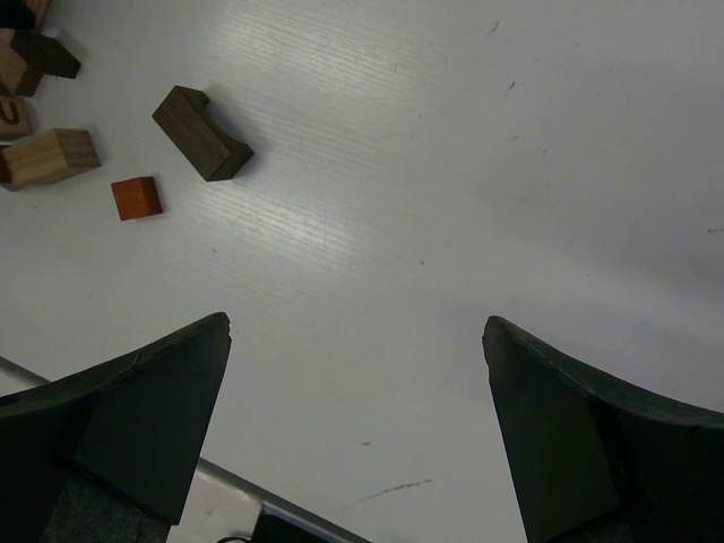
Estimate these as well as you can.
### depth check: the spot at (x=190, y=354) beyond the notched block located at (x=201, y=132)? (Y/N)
N

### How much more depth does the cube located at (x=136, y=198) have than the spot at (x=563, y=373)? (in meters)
0.245

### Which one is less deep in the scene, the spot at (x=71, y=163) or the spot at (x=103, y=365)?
spot at (x=103, y=365)

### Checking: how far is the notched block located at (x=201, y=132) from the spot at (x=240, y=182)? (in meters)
0.045

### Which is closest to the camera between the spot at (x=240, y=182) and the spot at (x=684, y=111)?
spot at (x=684, y=111)

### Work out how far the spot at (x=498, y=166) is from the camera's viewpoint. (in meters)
0.281

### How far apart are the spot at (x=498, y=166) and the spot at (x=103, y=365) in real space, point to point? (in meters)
0.246

